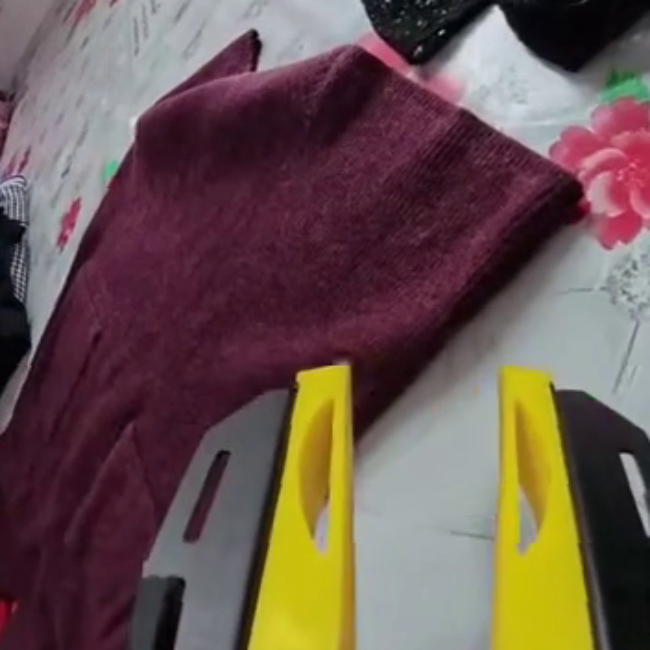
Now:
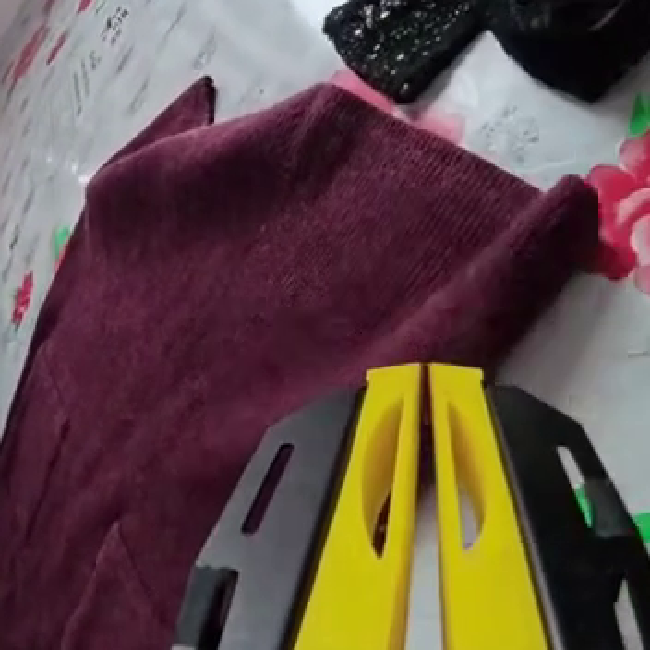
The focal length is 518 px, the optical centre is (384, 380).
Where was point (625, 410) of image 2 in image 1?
[563, 338]
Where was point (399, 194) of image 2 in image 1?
[400, 143]
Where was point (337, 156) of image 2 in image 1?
[352, 107]
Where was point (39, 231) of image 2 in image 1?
[90, 163]
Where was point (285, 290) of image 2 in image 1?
[297, 221]
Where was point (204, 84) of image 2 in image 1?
[250, 36]
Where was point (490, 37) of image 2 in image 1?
[497, 10]
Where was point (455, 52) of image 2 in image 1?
[465, 21]
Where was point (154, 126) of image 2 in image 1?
[201, 72]
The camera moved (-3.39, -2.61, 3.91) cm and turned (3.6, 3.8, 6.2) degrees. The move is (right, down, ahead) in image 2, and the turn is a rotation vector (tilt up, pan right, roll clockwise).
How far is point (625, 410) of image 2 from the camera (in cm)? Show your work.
Match in image 1: (563, 338)
Lens distortion: too large to triangulate
Estimated depth ≈ 20.6 cm
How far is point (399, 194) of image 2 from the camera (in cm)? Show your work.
Match in image 1: (400, 143)
Lens distortion: too large to triangulate
Estimated depth ≈ 27.5 cm
